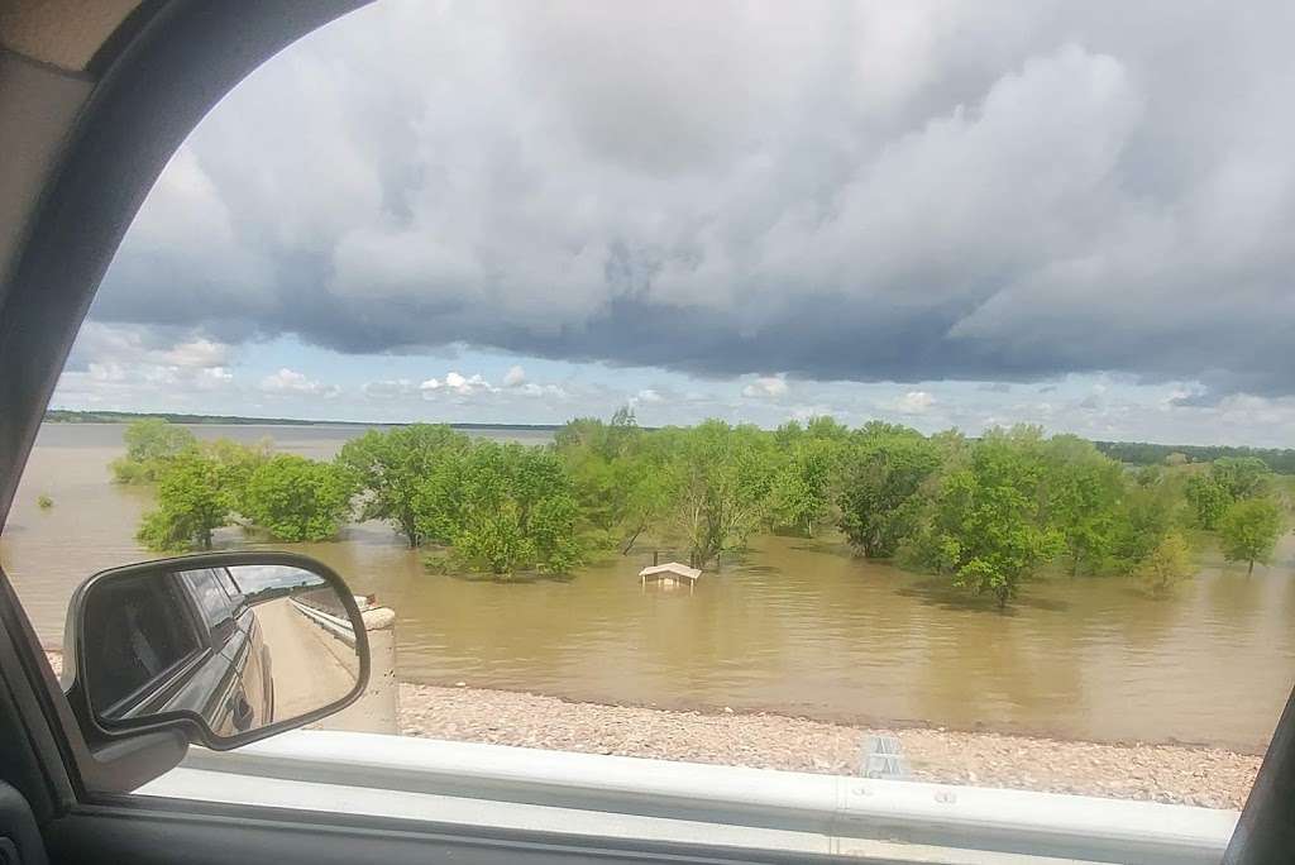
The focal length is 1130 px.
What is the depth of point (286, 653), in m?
0.981
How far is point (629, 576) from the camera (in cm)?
132.2
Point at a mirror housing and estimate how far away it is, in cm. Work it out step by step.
Location: (211, 648)
Endpoints: (63, 660), (367, 638)
Apparent size = √((367 − 63)² + (660 − 638)²) = 305 px
Real size ≈ 25.0 cm
Depth = focal length × real size / apparent size = 1130 × 25.0 / 305 = 92.6 cm
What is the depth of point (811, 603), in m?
1.310
